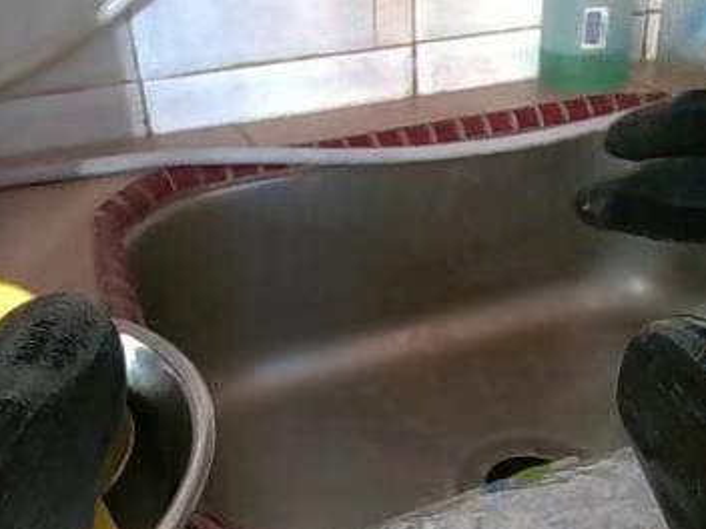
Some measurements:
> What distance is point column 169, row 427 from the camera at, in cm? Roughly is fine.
It's about 22cm away.
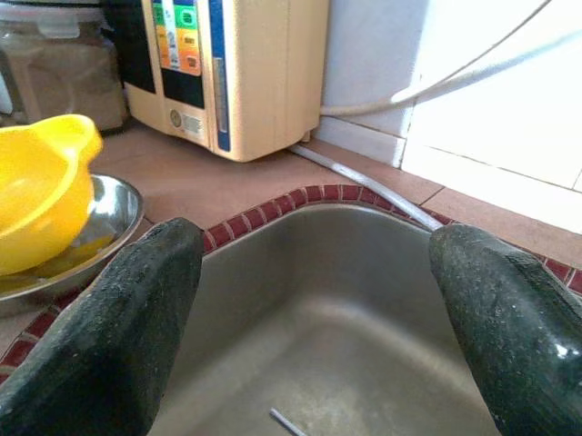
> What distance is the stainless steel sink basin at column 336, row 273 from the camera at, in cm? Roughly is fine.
It's about 39cm away.
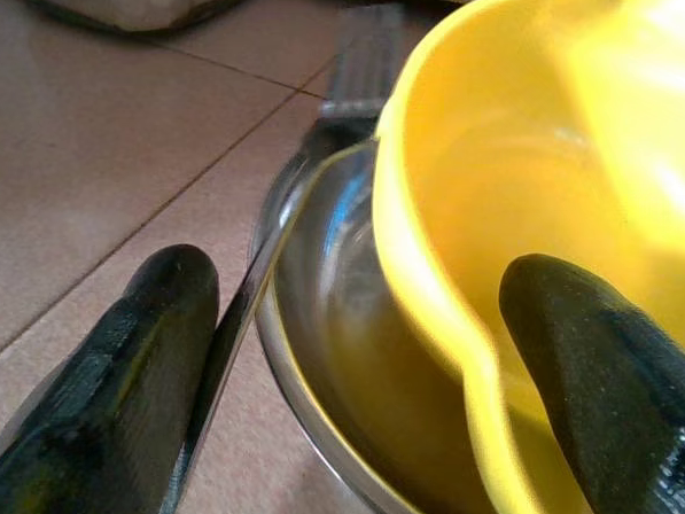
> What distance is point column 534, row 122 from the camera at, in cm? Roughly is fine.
It's about 14cm away.
